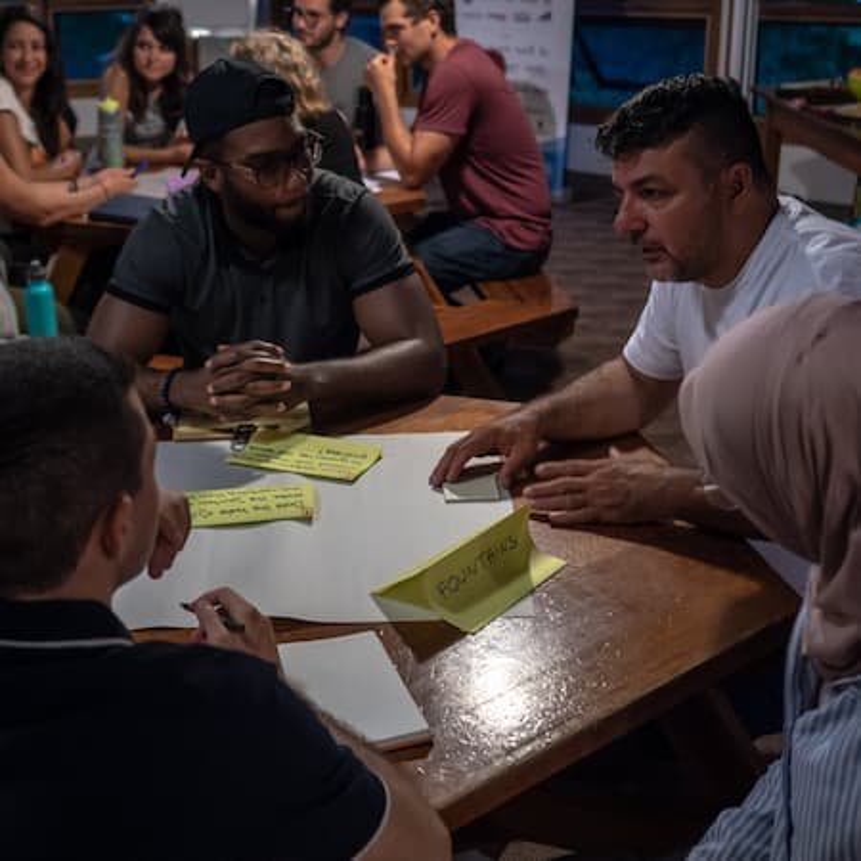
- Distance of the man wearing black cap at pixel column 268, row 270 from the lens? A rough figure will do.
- About 309 cm from the camera.
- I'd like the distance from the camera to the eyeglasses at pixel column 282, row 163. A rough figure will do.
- Roughly 299 cm.
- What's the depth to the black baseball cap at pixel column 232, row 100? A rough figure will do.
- Roughly 296 cm from the viewpoint.
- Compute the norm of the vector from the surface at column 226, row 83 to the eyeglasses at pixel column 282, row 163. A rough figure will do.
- ~15 cm
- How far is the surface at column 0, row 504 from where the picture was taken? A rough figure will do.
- The surface at column 0, row 504 sits about 183 cm away.
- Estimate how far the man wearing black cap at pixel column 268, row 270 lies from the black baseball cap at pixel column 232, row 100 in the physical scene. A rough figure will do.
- I get 29 cm.
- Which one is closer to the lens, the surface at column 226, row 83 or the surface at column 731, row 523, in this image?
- Should be the surface at column 731, row 523.
